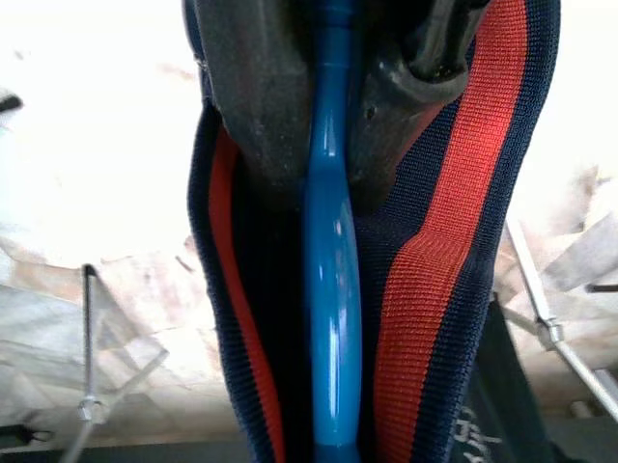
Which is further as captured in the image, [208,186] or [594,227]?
[594,227]

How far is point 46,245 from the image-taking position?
1.024 meters

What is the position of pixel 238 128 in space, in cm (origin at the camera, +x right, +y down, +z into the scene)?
(-1.2, -1.9, 6.7)

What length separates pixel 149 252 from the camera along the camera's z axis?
40.96 inches

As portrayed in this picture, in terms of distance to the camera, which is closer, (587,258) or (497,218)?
(497,218)

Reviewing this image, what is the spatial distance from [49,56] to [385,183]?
89.9 centimetres

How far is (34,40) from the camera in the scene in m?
0.720

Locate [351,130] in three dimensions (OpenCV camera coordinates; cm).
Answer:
(0.8, -1.9, 6.8)

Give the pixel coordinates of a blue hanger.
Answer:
(330, 318)

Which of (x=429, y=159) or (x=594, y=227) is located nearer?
(x=429, y=159)

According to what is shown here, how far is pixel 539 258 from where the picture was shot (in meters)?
1.084

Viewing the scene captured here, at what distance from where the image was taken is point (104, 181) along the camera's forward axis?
90.9 centimetres

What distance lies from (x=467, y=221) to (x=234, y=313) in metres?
0.063

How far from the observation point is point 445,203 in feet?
0.332

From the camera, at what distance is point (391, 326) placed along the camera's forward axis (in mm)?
84

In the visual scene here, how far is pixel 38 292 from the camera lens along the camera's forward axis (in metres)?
1.132

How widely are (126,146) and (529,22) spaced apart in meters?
0.900

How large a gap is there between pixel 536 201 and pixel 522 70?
101.2 centimetres
